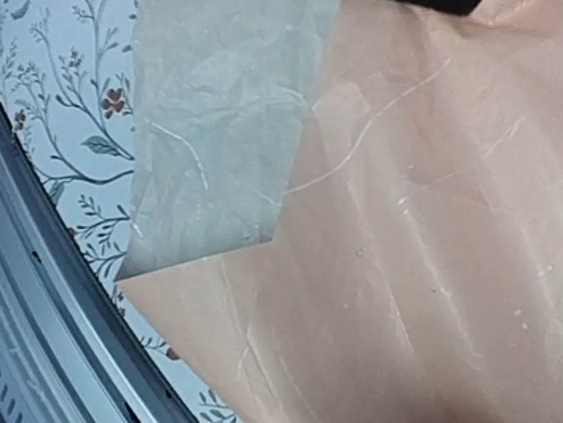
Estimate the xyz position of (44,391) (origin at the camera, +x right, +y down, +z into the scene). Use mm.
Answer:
(-133, 100, 217)

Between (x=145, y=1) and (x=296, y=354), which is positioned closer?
(x=296, y=354)

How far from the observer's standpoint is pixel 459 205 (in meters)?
0.118

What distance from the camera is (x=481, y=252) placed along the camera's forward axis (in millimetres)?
114

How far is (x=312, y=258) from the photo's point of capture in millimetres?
141

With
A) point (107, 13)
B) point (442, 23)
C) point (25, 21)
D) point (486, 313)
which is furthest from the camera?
point (25, 21)

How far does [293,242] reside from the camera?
5.72 inches

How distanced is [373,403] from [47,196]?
0.198 m

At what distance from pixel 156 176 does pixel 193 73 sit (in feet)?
0.152

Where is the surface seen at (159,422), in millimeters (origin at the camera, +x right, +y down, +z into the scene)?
(-54, 92, 179)

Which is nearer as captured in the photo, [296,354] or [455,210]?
[455,210]

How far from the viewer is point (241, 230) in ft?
0.546

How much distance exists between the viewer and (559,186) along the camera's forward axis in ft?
0.346

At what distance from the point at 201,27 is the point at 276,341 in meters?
0.132

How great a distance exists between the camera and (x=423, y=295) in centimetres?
12.0

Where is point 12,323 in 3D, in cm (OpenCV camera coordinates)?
(-16.3, 6.7, 23.6)

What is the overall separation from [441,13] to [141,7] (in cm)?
14.6

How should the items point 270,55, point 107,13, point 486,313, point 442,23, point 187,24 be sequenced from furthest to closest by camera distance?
point 107,13 → point 187,24 → point 270,55 → point 442,23 → point 486,313

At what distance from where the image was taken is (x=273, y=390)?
0.481ft

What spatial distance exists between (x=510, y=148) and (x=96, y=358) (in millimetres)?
197

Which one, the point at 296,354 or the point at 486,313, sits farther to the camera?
the point at 296,354

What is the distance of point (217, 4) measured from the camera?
0.593 ft
